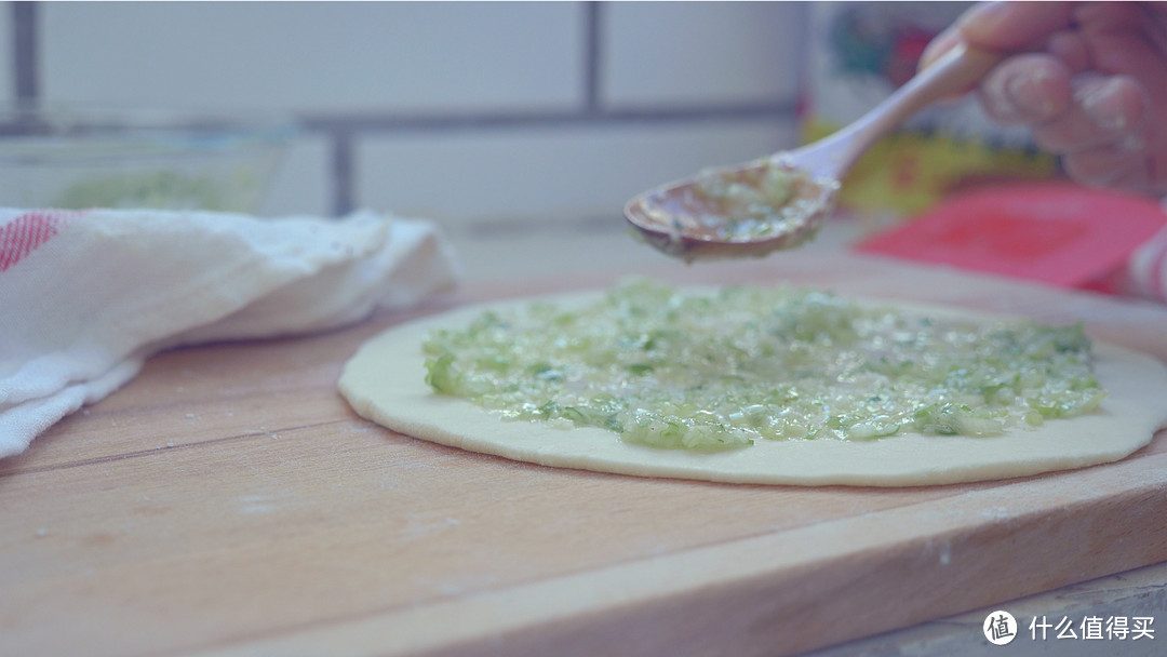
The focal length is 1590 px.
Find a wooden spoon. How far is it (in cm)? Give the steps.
Pixel: (786, 179)
Endpoints: (656, 246), (1000, 61)
Apparent size = √((1000 - 656)² + (246 - 61)²) = 391 px
Physical size ≈ 12.1 cm
Depth = focal length × physical size / apparent size = 1590 × 12.1 / 391 = 49.2 cm
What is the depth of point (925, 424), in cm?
39.9
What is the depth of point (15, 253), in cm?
42.6
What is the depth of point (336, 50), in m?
0.69
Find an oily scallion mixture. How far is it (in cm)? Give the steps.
Pixel: (760, 369)
Endpoints: (428, 360), (1105, 392)
Apparent size = √((1105 - 428)² + (392 - 360)²) = 678 px
Physical size ≈ 19.1 cm
Depth = focal length × physical size / apparent size = 1590 × 19.1 / 678 = 44.8 cm
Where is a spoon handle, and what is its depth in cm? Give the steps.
Pixel: (898, 110)
Endpoints: (804, 169), (1001, 54)
Apparent size = √((1001 - 804)² + (169 - 54)²) = 228 px
Physical size ≈ 7.2 cm
Depth = focal length × physical size / apparent size = 1590 × 7.2 / 228 = 50.2 cm
